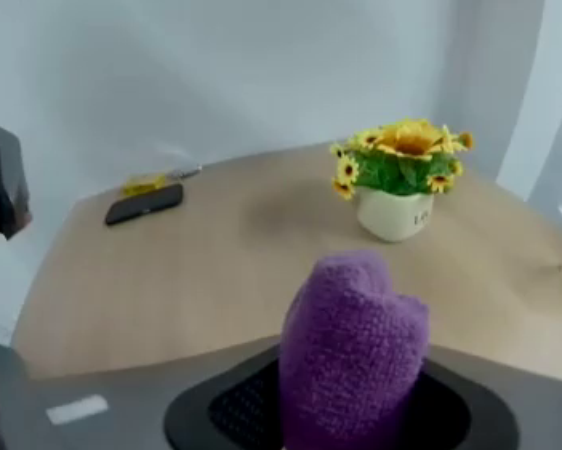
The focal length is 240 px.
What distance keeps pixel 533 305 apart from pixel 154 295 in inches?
20.71

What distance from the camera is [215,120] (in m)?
0.61

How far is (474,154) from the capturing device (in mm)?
732

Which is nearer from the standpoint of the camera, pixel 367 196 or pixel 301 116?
pixel 367 196

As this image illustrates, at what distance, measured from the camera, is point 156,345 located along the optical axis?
0.898ft

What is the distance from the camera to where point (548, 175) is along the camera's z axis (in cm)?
81.0

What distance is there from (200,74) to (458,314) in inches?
27.39

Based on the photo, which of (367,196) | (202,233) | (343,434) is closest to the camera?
(343,434)

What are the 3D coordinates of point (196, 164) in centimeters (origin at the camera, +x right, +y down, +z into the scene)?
(-23.2, -16.1, 65.6)

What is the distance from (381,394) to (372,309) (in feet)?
0.09

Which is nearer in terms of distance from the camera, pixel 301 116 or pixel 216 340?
pixel 216 340

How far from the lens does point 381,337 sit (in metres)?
0.06

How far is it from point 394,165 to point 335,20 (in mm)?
509

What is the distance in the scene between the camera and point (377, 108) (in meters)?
0.69

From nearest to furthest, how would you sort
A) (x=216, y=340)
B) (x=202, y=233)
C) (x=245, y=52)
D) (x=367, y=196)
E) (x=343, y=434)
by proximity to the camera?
(x=343, y=434) < (x=216, y=340) < (x=367, y=196) < (x=202, y=233) < (x=245, y=52)

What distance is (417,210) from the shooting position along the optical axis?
0.31 m

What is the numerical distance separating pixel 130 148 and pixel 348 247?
23.08 inches

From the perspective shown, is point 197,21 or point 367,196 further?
point 197,21

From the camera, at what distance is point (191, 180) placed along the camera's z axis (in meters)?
0.59

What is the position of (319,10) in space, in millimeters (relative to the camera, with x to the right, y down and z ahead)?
(65, -545, 492)

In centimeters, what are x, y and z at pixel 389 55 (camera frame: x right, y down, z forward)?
(30.2, -52.2, 58.9)

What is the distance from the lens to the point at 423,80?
65.4cm

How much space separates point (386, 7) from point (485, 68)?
0.44 metres
